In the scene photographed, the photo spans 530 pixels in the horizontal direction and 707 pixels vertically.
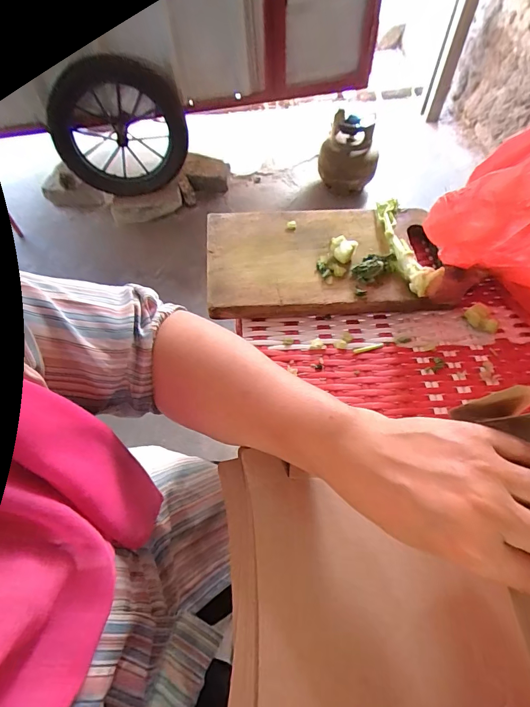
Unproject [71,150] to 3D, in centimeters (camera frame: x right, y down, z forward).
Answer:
(-69.3, -72.6, 141.9)

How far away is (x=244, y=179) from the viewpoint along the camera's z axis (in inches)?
66.80

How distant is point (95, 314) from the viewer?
30.0cm

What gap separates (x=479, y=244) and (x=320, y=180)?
1487 mm

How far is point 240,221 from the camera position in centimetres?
45.2

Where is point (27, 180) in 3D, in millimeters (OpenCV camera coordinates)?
(-940, -682, 1567)

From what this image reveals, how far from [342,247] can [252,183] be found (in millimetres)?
1473

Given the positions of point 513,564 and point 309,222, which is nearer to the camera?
point 513,564

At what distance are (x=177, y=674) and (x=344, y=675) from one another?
199 mm

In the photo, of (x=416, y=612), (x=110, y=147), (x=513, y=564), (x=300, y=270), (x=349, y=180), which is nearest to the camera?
(x=513, y=564)

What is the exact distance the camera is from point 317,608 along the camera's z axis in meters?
0.254

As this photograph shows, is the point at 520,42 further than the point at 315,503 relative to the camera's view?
Yes

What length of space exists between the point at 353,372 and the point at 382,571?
0.163 meters

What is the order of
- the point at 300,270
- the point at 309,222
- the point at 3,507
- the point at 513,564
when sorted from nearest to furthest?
1. the point at 513,564
2. the point at 3,507
3. the point at 300,270
4. the point at 309,222

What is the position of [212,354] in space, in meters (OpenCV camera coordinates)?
(-0.040, 0.001, 0.305)

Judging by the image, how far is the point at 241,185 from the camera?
1.708 meters

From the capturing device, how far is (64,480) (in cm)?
24.4

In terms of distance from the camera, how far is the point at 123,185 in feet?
4.960

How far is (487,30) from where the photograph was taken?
71.33 inches

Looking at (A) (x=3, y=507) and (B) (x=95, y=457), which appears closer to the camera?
(A) (x=3, y=507)

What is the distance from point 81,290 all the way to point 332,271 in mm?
238

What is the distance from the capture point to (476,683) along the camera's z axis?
0.238m

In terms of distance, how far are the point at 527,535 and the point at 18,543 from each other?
0.274 m
